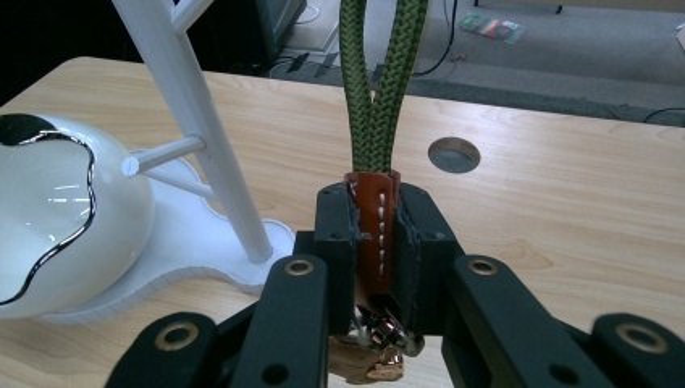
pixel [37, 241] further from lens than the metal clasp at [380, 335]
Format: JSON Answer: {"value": true}
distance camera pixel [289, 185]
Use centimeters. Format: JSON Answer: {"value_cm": 33.0}
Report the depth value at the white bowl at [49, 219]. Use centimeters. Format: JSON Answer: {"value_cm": 27.6}
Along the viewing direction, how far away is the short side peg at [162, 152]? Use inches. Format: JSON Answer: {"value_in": 5.5}
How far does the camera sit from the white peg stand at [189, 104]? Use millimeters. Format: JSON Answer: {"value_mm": 156}
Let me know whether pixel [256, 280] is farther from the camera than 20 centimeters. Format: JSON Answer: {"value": true}
